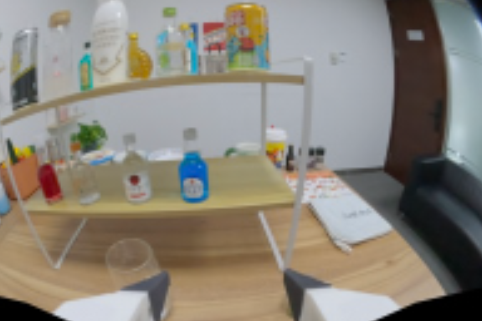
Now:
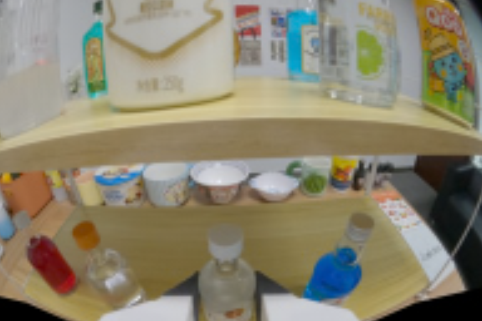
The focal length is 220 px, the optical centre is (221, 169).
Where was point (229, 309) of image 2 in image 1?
[131, 175]
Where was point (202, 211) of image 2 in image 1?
hidden
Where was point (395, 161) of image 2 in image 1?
[361, 161]
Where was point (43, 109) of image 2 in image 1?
[67, 91]
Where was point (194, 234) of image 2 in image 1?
hidden
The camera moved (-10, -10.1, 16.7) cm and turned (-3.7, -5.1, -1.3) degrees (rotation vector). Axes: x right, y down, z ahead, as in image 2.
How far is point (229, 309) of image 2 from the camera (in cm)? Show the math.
Match in image 1: (131, 175)
Lens distortion: too large to triangulate
Depth ≈ 11.7 cm
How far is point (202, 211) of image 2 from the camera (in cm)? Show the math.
Match in image 1: hidden, so can't triangulate
Depth ≈ 29.2 cm
